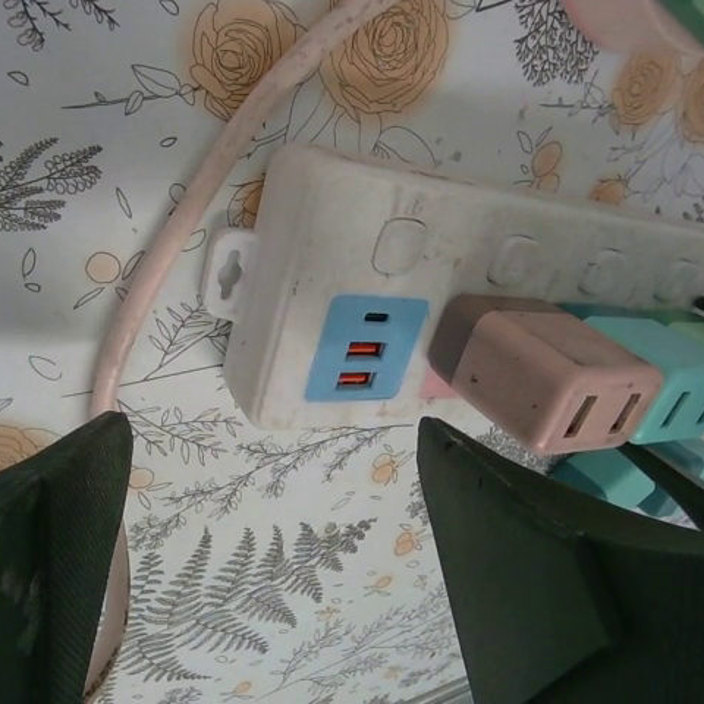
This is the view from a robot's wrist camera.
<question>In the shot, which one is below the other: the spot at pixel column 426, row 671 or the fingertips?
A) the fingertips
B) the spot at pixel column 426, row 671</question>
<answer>B</answer>
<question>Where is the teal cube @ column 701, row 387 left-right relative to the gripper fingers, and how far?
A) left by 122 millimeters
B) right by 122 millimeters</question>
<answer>B</answer>
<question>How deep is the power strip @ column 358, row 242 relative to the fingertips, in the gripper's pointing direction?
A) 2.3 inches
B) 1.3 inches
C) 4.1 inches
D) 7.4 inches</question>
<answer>B</answer>
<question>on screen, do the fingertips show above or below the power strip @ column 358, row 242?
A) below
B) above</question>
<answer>A</answer>
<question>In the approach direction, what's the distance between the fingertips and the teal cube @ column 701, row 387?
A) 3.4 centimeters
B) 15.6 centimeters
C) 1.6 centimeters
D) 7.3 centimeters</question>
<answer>C</answer>
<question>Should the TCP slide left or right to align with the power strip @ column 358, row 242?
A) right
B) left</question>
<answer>A</answer>
